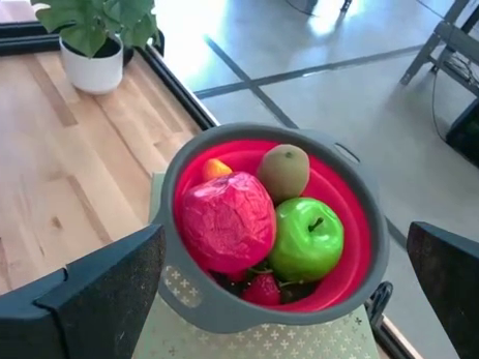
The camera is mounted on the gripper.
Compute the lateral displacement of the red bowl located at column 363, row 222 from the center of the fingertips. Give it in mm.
Right: 84mm

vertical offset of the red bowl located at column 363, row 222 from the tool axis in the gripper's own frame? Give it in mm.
Down: 93mm

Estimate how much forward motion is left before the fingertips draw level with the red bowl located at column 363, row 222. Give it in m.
0.194m

